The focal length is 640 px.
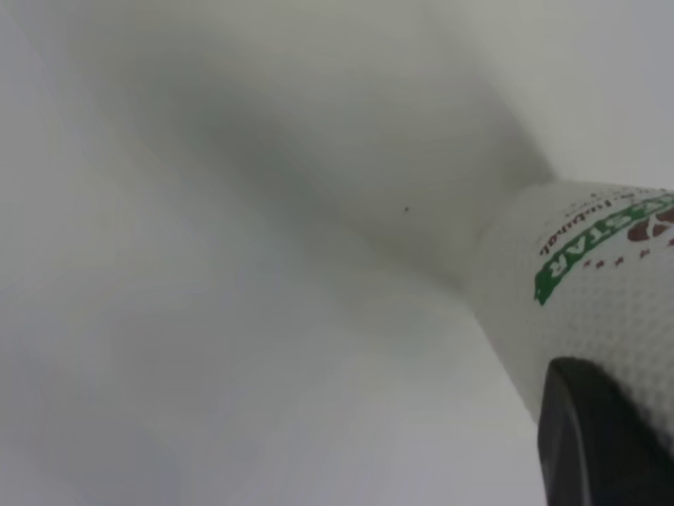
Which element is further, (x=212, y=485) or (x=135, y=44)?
(x=212, y=485)

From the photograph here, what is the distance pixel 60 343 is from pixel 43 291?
2.1 centimetres

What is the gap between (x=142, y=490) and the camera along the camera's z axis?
26.0cm

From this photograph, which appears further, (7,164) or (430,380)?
(430,380)

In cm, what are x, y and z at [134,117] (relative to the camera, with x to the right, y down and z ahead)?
(-7.5, -5.2, 23.4)

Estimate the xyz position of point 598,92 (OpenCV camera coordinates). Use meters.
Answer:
(0.098, -0.065, 0.250)

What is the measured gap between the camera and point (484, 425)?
273mm

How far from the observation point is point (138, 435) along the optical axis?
10.07 inches

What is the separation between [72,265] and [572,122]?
0.197 metres

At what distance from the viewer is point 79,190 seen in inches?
9.29

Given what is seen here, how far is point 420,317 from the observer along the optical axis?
260mm

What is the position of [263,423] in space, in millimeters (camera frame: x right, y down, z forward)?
(-32, 66, 261)

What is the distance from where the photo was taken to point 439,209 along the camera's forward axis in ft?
0.827

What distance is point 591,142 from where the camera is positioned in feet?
0.830

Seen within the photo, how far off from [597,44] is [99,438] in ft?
0.798

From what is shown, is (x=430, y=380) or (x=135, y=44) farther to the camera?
(x=430, y=380)

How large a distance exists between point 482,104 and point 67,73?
15.0cm

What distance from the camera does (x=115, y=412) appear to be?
0.830 feet

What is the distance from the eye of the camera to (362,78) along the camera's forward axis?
0.239m

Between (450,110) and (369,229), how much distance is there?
5.4 cm

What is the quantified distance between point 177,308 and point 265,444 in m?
0.066
